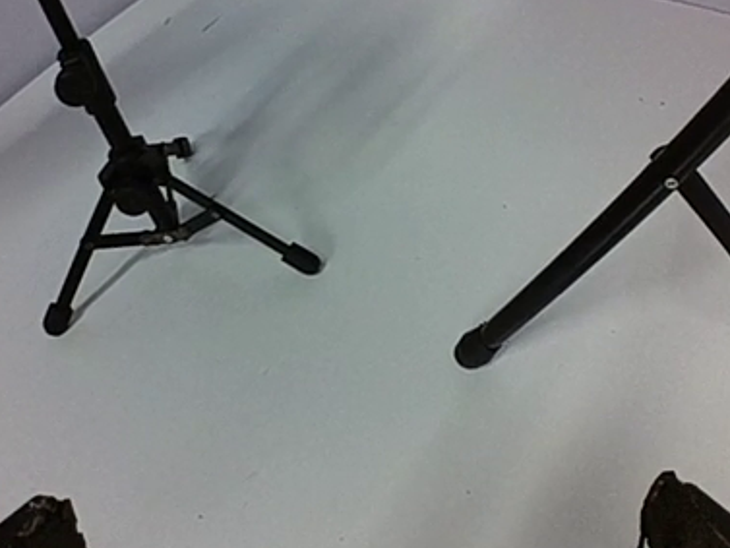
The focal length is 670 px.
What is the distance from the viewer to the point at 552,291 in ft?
0.91

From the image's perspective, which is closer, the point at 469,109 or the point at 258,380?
the point at 258,380

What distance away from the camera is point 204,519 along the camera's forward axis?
31.2 cm

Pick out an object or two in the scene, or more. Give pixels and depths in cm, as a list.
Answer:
- mic stand (117,182): 36.3 cm

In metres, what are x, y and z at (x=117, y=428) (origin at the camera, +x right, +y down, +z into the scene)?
(-0.139, 0.090, 0.353)

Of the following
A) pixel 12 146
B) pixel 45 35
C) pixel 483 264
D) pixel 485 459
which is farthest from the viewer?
pixel 45 35

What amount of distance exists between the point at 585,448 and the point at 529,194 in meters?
0.17

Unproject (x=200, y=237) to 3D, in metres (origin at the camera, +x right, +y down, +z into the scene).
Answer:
(-0.111, -0.024, 0.438)

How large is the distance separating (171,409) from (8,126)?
0.40 meters

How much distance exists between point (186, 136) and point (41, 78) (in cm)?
25.8

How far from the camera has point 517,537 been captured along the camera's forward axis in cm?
28.1

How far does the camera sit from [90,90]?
31.3 cm

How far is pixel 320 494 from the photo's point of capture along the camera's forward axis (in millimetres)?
312

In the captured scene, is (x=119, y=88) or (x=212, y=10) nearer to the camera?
(x=119, y=88)

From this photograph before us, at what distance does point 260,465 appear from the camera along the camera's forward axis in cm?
32.7

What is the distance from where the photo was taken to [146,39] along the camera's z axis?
638 mm

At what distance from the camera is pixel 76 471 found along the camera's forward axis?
13.35 inches

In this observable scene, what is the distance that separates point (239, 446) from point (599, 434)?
181 mm
